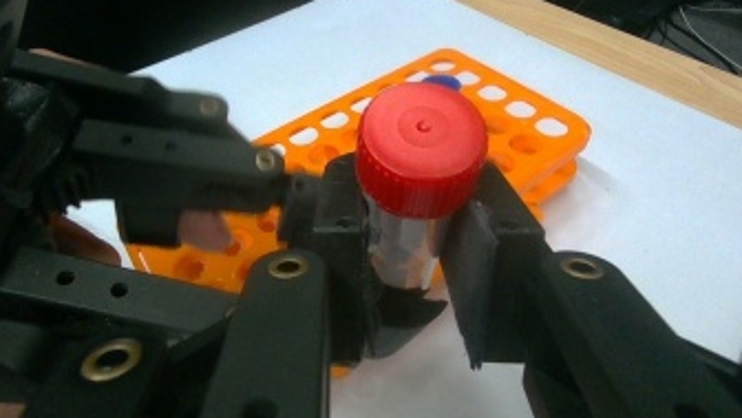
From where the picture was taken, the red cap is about 7 centimeters away.
